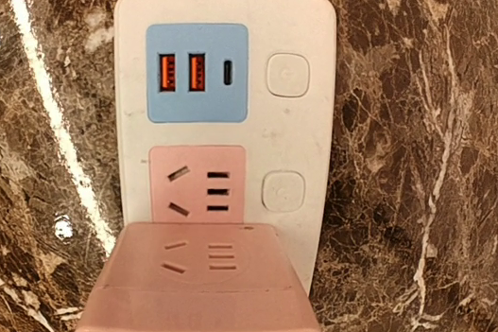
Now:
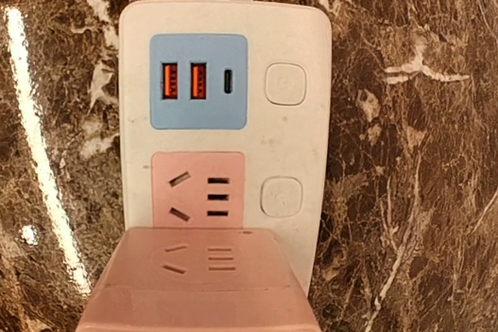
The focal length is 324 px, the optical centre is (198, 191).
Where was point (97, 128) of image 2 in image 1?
[101, 18]
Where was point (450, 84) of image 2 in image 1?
out of view
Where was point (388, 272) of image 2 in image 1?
[439, 165]
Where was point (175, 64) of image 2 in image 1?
moved
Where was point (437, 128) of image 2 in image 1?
[458, 2]
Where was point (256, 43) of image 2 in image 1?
moved
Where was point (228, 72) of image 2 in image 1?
moved
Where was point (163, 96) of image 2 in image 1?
moved
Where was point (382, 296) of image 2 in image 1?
[435, 195]
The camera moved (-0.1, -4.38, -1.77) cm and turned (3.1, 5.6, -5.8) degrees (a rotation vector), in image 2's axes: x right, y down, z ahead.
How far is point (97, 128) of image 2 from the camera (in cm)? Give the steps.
Same point in image 1: (101, 18)
Lens distortion: too large to triangulate
Depth: about 14.0 cm
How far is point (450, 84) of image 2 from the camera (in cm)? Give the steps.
Same point in image 1: out of view, so can't triangulate
Depth: about 14.2 cm
